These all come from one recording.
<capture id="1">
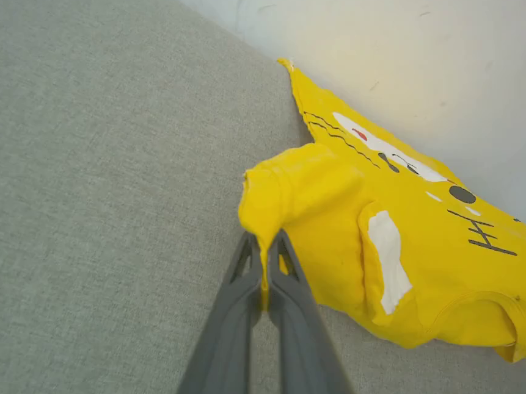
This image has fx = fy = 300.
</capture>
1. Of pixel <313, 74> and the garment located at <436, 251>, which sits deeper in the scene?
pixel <313, 74>
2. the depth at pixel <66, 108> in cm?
21.8
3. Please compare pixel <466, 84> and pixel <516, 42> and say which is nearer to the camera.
pixel <516, 42>
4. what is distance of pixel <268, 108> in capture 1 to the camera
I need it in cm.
32.5
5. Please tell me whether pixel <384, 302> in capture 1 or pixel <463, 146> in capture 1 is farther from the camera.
pixel <463, 146> in capture 1
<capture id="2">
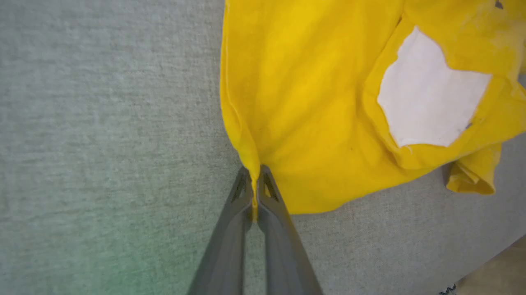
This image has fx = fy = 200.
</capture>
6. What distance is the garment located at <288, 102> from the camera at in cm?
9.8
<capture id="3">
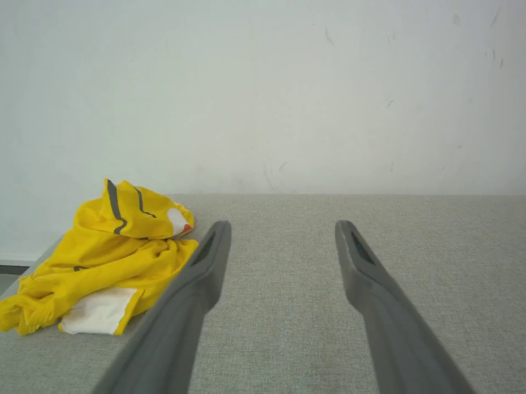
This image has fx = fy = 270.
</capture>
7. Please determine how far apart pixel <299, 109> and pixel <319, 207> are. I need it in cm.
20.6
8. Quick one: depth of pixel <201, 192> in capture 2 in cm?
8.9
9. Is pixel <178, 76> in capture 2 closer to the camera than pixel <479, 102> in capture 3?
Yep
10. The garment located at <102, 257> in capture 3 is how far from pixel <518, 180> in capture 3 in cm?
73.4
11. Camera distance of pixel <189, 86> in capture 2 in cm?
8.7
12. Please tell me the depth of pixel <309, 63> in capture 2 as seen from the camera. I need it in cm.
10.2
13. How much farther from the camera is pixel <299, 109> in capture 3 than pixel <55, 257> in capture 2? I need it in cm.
42.9
